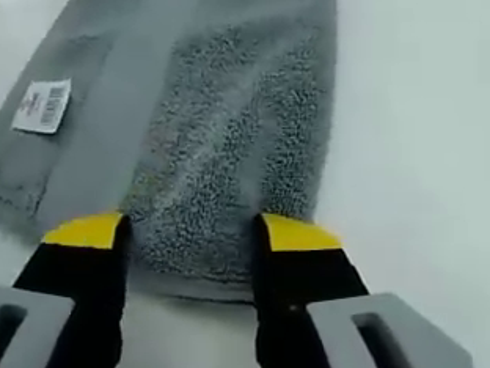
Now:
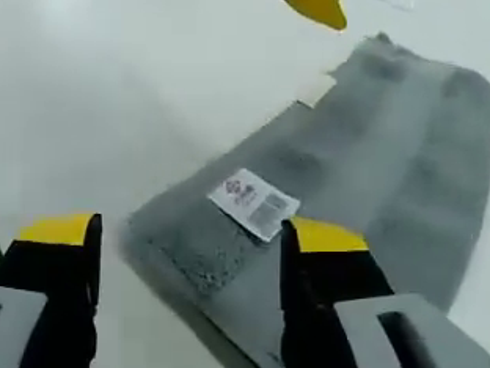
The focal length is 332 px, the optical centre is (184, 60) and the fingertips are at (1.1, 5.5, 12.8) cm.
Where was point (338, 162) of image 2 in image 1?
[127, 24]
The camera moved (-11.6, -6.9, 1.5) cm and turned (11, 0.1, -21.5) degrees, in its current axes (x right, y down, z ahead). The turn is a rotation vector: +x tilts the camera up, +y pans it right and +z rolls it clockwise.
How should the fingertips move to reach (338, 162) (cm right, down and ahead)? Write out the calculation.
Same point in image 1: (127, 24)
Lens distortion: too large to triangulate
Depth ≈ 19.0 cm
Right of the camera ≈ 9.9 cm
Down from the camera ≈ 6.6 cm
Offset = (right, down, depth) − fingertips = (9.9, 6.6, 19.0) − (1.1, 5.5, 12.8) = (8.8, 1.1, 6.2) cm
If I closed now, would that point be between the fingertips? no
